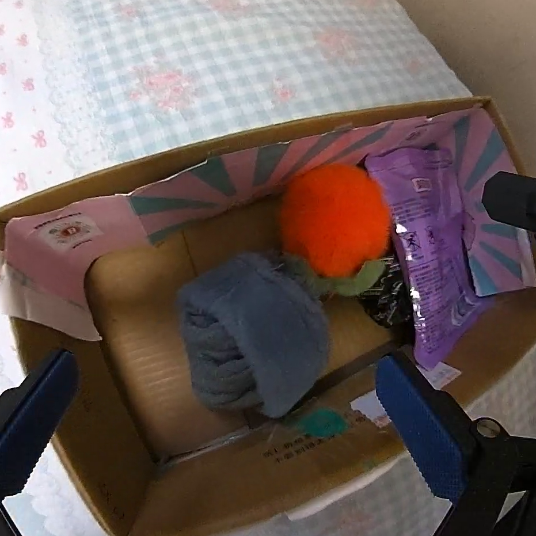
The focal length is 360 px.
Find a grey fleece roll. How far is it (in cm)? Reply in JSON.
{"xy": [256, 331], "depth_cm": 15.8}
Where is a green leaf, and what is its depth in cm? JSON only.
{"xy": [345, 285], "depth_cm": 19.2}
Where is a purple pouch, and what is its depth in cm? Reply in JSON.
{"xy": [429, 257], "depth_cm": 20.8}
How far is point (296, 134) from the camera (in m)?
0.152
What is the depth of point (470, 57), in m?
0.367
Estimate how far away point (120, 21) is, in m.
0.252
